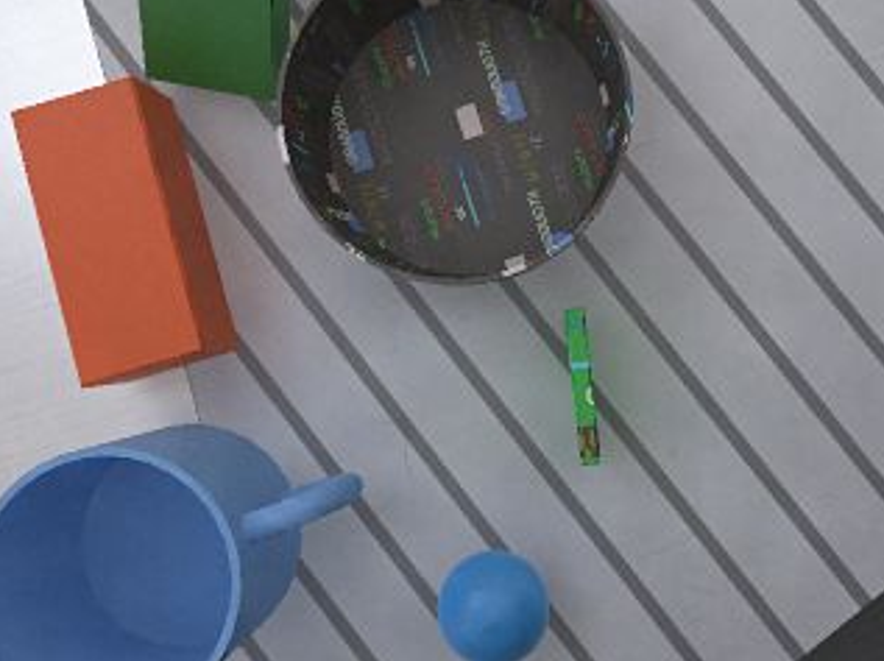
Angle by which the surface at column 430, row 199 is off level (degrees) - 0°
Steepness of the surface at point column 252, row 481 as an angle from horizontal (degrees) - 90°
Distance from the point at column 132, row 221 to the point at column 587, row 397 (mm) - 179 mm
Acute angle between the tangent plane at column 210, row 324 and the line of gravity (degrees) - 1°
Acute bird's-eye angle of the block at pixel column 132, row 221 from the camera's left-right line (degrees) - 74°
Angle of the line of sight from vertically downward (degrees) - 6°
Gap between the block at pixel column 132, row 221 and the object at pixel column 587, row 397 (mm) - 132 mm
